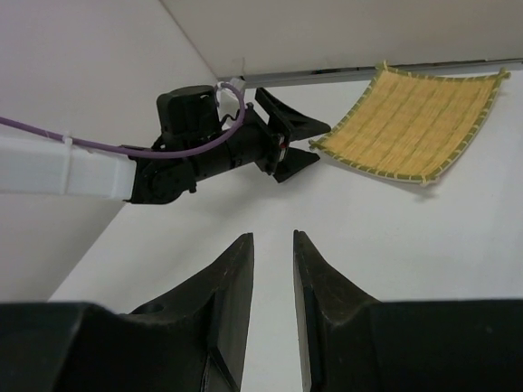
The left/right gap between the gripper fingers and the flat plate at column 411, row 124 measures 7.7 inches to the right.
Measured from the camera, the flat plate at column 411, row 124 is 21.1 inches away.
